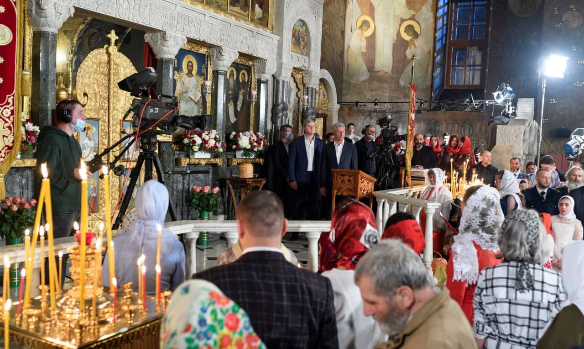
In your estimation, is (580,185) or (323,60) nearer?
(580,185)

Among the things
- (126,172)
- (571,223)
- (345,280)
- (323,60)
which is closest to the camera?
(345,280)

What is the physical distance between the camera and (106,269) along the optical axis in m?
2.88

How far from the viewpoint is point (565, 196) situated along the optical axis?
5191 mm

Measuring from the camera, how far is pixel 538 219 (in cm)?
272

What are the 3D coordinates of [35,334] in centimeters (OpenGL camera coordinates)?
(-90, -56, -198)

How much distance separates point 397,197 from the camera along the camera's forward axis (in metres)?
6.04

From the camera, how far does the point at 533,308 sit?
98.9 inches

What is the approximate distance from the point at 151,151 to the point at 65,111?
797 mm

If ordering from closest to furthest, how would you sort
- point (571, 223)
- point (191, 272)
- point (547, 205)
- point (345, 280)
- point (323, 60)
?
point (345, 280) < point (191, 272) < point (571, 223) < point (547, 205) < point (323, 60)

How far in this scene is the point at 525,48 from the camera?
60.7 ft

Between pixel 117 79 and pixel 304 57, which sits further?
pixel 304 57

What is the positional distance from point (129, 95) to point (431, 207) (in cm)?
520

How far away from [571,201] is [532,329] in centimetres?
306

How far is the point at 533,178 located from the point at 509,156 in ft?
17.6

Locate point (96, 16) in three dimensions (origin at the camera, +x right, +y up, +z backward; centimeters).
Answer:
(-251, 203, -723)

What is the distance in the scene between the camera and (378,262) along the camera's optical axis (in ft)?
5.87

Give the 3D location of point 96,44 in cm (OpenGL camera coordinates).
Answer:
(-278, 185, -798)

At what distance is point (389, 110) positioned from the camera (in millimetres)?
18547

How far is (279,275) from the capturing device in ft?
6.44

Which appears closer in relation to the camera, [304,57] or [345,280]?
[345,280]

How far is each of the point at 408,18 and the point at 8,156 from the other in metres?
15.2

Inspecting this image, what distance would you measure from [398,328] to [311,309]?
34cm
